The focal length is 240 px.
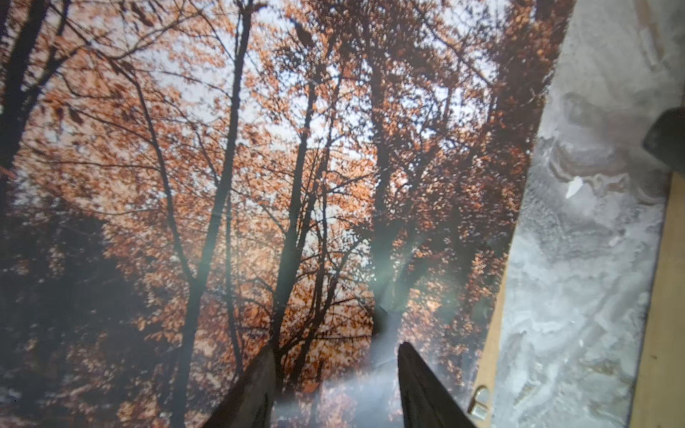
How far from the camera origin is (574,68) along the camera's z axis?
0.402ft

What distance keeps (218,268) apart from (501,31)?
15.8 cm

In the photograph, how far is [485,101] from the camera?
0.110 metres

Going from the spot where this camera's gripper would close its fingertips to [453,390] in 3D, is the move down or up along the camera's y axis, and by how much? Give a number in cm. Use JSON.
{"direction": "down", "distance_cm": 2.4}

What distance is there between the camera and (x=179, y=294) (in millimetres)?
95

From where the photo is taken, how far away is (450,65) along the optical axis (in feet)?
0.353

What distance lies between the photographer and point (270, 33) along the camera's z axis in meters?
0.097

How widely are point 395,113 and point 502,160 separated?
56 millimetres

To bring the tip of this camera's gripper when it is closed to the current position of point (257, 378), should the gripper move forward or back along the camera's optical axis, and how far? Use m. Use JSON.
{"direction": "back", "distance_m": 0.018}

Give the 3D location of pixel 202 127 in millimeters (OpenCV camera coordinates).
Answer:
(-52, -34, 94)

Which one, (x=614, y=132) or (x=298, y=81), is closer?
(x=298, y=81)

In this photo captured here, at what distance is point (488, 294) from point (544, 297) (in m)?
0.037

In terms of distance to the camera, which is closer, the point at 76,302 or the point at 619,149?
the point at 76,302

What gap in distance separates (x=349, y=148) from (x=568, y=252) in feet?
0.414

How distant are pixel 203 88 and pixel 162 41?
0.070 ft

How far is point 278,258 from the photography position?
0.099 m

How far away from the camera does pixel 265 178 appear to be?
0.321 feet

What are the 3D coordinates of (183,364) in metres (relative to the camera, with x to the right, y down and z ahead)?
(-0.061, 0.054, 0.096)

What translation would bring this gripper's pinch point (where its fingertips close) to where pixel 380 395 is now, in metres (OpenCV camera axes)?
(0.021, 0.023, 0.014)

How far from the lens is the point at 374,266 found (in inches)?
4.15

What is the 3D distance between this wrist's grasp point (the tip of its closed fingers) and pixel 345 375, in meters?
0.018

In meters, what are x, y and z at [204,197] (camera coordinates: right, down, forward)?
(-0.052, -0.009, 0.095)

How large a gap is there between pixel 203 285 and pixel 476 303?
0.399 feet

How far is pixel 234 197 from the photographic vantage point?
9.6 cm
